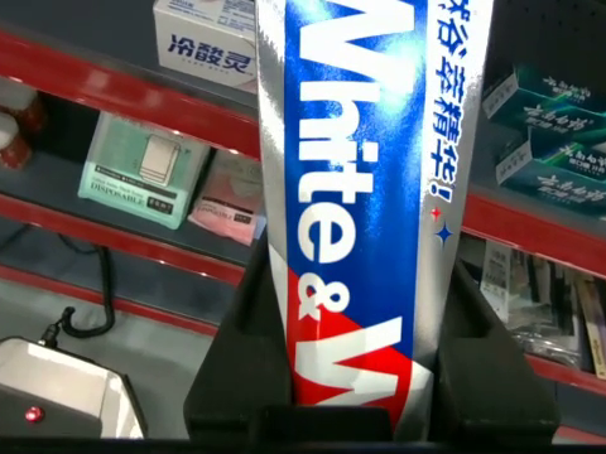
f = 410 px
<question>the camera and point [167, 257] less than 100 cm apart?</question>
<answer>yes</answer>
<question>From where the camera is, is point [253, 184] the more distant one compared to point [253, 128]?</question>
<answer>yes</answer>
<question>Which one is deeper in the image, point [168, 342] or point [145, 115]?</question>
<answer>point [168, 342]</answer>
<question>Depth check: which is nearer the camera, point [178, 349] or point [154, 34]?</question>
<answer>point [154, 34]</answer>
<question>Distance from point [253, 128] to point [168, 342]? I need it in cm. Just the number.</question>
<answer>91.8</answer>
